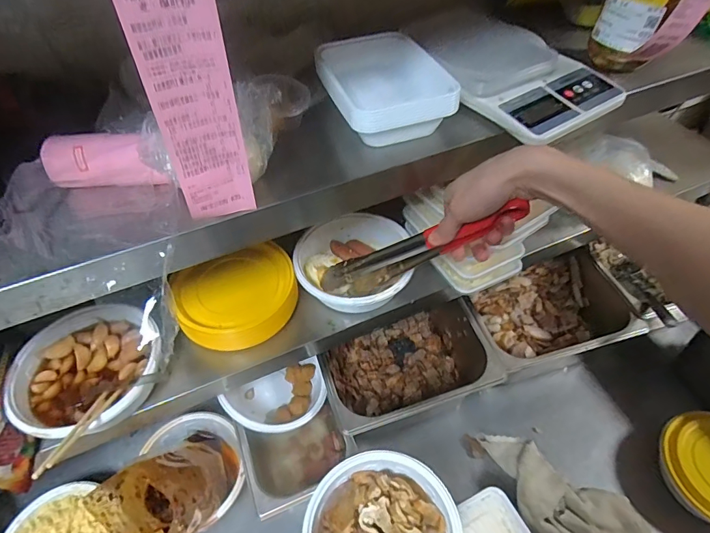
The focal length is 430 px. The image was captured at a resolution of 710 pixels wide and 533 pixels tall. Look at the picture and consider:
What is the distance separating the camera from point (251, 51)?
54.7cm

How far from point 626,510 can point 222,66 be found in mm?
785

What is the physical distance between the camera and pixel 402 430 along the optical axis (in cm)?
76.3

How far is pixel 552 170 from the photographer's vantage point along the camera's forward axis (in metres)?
0.36

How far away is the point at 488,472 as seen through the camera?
0.68 meters

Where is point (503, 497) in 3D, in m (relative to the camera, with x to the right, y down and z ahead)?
(0.216, 0.335, 0.629)

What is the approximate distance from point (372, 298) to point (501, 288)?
0.38 metres

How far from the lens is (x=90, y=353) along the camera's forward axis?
554 millimetres

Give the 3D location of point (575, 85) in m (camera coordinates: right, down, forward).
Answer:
(0.243, -0.199, 0.479)

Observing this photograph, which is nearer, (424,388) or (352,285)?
(352,285)

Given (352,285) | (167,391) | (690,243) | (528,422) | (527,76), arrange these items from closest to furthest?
1. (690,243)
2. (527,76)
3. (167,391)
4. (352,285)
5. (528,422)

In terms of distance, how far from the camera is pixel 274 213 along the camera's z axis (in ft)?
2.42

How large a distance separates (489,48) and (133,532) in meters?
0.74

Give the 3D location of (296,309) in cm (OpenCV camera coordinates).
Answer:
(-8.3, 6.1, 62.0)

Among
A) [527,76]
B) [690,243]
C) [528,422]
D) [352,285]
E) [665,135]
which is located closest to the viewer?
[690,243]

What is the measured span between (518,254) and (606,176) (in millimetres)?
285

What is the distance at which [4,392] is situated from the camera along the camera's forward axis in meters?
0.49

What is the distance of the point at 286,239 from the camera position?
2.508 feet

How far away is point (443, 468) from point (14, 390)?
605mm

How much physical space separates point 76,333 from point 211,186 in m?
0.36

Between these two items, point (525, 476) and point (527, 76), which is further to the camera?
point (525, 476)

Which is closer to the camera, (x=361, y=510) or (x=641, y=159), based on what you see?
(x=361, y=510)

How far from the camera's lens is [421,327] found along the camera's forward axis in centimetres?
86.0
